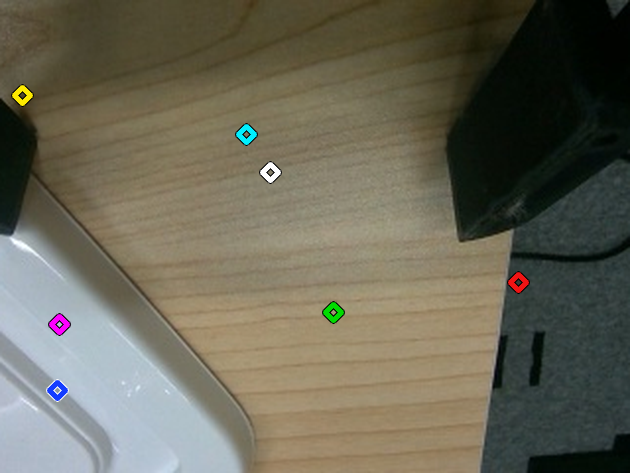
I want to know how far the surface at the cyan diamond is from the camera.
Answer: Roughly 0.097 m from the viewpoint.
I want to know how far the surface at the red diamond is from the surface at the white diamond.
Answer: Roughly 0.800 m.
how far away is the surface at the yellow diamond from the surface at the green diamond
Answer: Around 0.092 m.
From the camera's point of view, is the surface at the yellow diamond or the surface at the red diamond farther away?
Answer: The surface at the red diamond is farther.
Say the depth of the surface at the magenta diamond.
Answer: Around 0.100 m.
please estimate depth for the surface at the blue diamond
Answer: Around 0.117 m.
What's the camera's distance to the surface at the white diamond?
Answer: The depth is 0.101 m.
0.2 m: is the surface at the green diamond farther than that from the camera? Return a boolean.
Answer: false
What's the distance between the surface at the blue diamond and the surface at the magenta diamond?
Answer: Around 0.031 m, point to point.
